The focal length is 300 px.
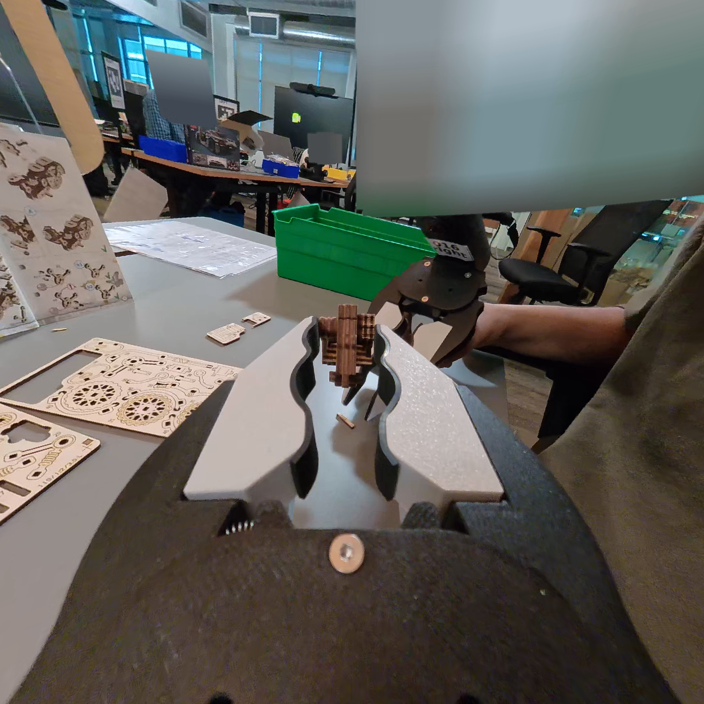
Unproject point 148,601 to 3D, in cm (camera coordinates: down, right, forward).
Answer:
(3.8, -3.1, 4.5)

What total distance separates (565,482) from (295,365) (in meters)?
0.239

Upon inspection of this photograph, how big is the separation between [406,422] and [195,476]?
0.172 ft

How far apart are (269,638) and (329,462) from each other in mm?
180

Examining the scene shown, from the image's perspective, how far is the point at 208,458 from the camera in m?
0.070

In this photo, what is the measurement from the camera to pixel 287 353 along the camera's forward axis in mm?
107

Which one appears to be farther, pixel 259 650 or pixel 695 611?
pixel 695 611

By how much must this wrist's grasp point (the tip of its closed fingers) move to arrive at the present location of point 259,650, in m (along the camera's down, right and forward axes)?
(0.055, -0.013, -0.112)

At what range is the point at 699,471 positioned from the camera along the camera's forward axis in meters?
0.162

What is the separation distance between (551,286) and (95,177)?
4843mm

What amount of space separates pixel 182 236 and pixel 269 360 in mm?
624

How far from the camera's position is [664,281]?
268 millimetres

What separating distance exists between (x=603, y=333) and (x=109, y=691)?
43.3cm

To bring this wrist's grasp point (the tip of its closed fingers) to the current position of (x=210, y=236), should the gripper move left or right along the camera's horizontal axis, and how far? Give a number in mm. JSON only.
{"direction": "left", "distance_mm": 304}

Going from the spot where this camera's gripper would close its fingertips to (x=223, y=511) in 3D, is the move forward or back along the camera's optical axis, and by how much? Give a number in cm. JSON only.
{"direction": "back", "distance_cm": 9.3}

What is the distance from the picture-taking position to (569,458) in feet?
0.785

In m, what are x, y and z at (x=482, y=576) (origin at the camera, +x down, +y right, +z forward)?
(0.036, 0.021, 0.047)

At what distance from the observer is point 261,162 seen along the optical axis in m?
2.920

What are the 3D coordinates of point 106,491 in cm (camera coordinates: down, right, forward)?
(8.1, -14.2, 17.1)

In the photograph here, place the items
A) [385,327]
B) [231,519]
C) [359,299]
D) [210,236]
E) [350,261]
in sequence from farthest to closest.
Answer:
[210,236]
[359,299]
[350,261]
[385,327]
[231,519]

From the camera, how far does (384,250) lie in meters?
0.441

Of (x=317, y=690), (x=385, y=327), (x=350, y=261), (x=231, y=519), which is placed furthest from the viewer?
(x=350, y=261)

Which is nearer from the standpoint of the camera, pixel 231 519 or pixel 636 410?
pixel 231 519

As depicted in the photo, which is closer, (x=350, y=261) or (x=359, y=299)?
(x=350, y=261)

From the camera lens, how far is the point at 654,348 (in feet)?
0.742

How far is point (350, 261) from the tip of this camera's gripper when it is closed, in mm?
337

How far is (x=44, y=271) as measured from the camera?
282 mm
